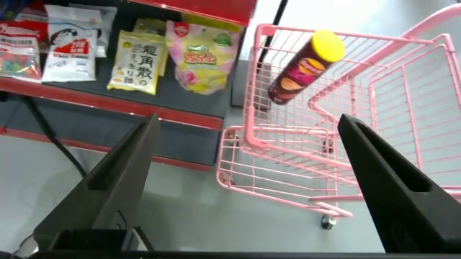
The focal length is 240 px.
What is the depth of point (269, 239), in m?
1.074
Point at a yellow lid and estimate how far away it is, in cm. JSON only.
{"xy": [327, 43], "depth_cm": 43.4}
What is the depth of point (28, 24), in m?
0.645
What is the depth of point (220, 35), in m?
0.550
